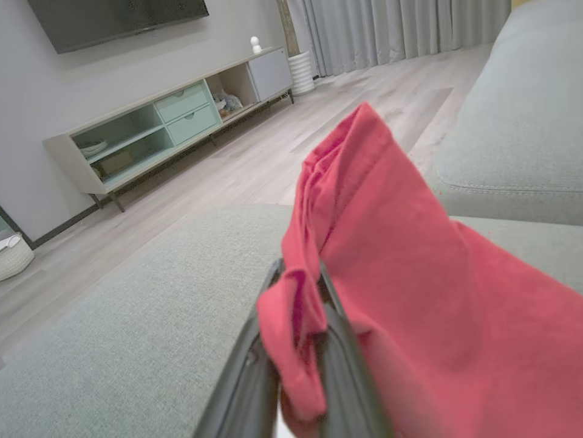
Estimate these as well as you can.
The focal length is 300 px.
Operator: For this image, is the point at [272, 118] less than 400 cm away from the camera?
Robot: yes
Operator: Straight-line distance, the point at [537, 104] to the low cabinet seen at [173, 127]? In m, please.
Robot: ~1.953 m
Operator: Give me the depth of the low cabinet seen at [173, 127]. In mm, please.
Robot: ~2000 mm
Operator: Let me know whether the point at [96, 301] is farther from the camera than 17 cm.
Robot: yes
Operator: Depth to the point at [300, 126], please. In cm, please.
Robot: ~220.0 cm
